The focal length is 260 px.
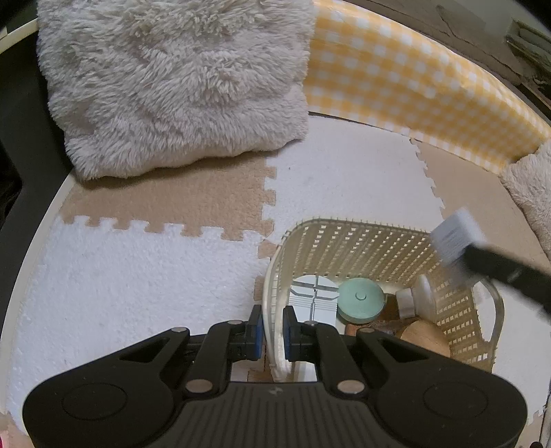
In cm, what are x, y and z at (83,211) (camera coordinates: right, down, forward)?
(-26.3, -5.5, 28.0)

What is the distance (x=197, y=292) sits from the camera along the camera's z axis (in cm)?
25.2

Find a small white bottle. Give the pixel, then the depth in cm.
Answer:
[418,298], 22.8 cm

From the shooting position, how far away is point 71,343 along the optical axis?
0.651 ft

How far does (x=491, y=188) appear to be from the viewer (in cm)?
44.0

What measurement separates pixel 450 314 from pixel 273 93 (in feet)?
1.081

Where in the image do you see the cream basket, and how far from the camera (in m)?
(344, 241), 0.208 m

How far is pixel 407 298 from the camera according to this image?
23.2 centimetres

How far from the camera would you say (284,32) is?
22.3 centimetres

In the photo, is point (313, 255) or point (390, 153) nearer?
point (313, 255)

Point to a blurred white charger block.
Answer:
[455,238]

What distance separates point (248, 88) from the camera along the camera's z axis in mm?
256

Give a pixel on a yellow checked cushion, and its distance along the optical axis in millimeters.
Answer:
(413, 83), 338 millimeters

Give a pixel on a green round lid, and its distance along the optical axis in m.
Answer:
(360, 300), 0.243 m

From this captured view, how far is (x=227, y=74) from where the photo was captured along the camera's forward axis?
8.94 inches

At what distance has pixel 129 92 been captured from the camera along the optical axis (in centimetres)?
20.8

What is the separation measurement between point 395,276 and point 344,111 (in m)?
0.354

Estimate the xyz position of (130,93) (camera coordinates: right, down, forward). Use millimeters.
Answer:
(-157, -172, 209)

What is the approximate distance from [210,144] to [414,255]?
10.36 inches

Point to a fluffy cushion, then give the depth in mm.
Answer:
(179, 83), 220 mm

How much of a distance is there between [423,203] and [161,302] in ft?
1.311

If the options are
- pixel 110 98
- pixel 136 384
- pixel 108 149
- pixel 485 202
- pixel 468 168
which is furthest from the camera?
pixel 468 168

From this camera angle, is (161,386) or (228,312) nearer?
(161,386)
